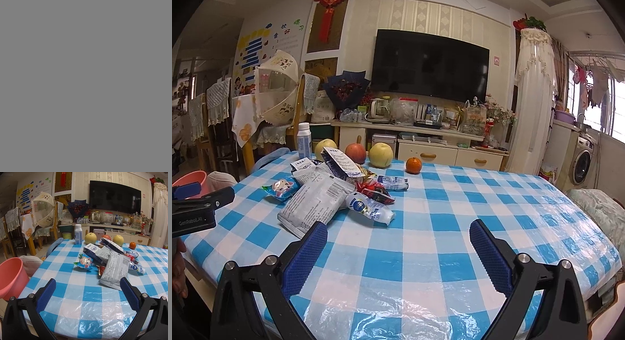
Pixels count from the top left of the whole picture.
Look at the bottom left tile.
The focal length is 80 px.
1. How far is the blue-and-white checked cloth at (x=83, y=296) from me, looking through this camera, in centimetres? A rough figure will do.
21
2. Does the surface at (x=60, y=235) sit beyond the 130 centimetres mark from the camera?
Yes.
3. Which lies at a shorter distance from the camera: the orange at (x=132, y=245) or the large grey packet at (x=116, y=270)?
large grey packet
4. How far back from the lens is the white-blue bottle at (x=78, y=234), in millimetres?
497
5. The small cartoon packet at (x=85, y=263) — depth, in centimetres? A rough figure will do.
31
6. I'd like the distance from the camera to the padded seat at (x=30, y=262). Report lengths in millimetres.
362
